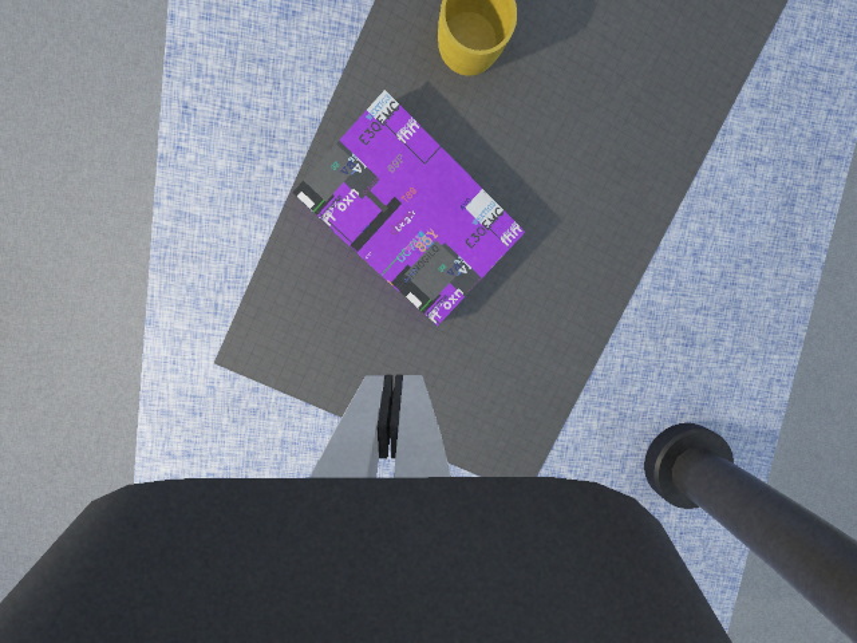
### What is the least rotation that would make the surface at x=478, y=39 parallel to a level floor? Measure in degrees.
Approx. 0 deg.

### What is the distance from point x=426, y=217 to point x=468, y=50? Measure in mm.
Approx. 137 mm.

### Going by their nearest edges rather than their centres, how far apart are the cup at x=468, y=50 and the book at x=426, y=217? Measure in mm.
Approx. 60 mm.

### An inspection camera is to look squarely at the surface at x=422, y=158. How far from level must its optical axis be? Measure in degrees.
Approx. 90 deg.

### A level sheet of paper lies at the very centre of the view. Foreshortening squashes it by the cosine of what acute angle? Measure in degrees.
Approx. 9 deg.

